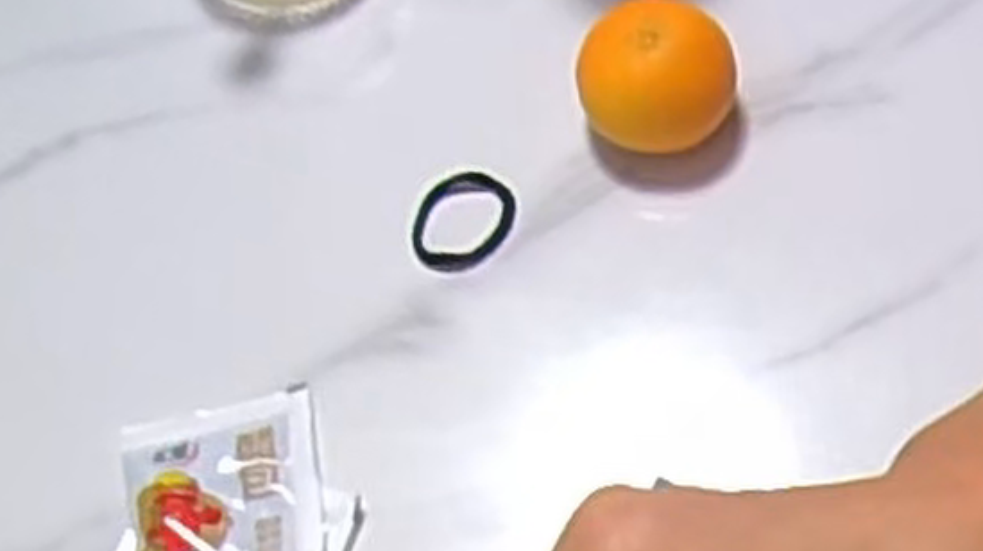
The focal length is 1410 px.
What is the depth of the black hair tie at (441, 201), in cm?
62.4
